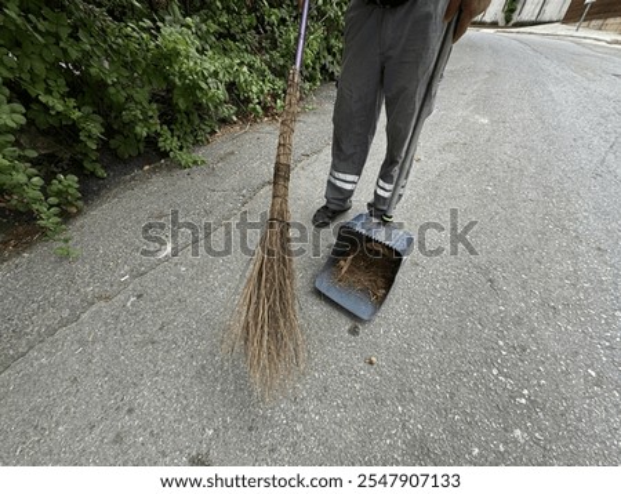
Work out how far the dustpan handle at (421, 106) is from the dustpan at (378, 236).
I'd say 38.6 centimetres.
